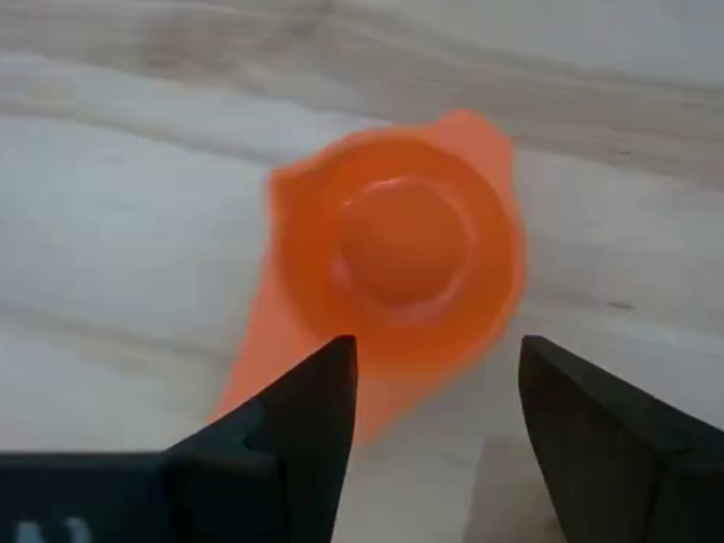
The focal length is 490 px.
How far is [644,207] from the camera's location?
0.135m

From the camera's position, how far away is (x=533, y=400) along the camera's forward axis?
9.3 cm

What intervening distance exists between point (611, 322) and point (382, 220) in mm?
74

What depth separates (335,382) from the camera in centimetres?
8.2

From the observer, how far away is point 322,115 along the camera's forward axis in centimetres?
14.5

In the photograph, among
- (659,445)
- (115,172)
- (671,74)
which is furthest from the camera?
(115,172)

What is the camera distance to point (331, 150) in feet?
0.460

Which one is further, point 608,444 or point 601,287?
point 601,287

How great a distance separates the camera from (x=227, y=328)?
0.155m

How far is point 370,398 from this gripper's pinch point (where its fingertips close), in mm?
45

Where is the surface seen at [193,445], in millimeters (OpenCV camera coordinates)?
(-21, 22, 62)

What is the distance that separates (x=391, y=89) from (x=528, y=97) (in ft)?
0.130

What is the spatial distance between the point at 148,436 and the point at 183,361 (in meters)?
0.028

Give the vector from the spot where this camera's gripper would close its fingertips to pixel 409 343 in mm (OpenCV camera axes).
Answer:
(-4, 2, 31)

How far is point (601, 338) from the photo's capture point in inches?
5.49

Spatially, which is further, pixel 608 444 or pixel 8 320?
pixel 8 320

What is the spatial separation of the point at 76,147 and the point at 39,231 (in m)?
0.029

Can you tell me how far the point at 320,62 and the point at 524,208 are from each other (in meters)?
0.073

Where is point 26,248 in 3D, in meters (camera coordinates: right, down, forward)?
(-0.107, -0.007, 0.162)

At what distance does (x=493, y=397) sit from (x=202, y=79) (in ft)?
0.426

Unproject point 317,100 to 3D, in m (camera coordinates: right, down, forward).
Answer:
(-0.013, -0.051, 0.145)

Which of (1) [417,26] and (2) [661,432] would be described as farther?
(1) [417,26]

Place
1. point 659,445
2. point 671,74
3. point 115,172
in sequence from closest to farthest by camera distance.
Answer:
1. point 659,445
2. point 671,74
3. point 115,172

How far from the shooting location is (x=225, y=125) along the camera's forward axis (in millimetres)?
150

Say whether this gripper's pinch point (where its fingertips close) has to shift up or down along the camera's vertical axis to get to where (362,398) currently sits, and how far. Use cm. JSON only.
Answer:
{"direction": "down", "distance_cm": 1.9}

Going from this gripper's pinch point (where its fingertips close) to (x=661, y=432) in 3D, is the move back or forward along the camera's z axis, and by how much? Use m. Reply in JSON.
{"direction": "back", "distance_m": 0.047}

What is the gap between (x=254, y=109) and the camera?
14.8cm
